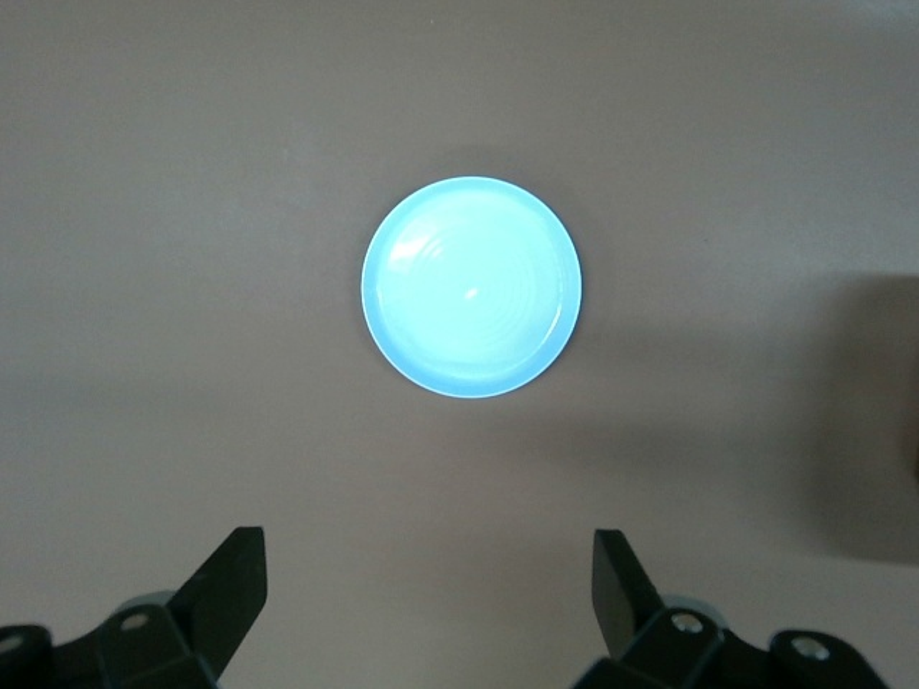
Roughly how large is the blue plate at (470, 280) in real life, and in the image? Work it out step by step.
Actual span ≈ 18.6 cm
Edge pixels: (471, 177), (471, 396)
Span in pixels = 396 - 177 = 219 px
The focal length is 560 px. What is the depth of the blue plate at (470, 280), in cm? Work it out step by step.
Distance = focal length × actual span / span in pixels = 560 × 18.6 / 219 = 47.6 cm
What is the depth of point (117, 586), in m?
0.538
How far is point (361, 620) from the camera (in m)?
0.531
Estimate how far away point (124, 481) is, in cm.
52.4
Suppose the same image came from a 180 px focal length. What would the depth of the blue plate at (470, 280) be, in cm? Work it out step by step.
Distance = focal length × actual span / span in pixels = 180 × 18.6 / 219 = 15.3 cm
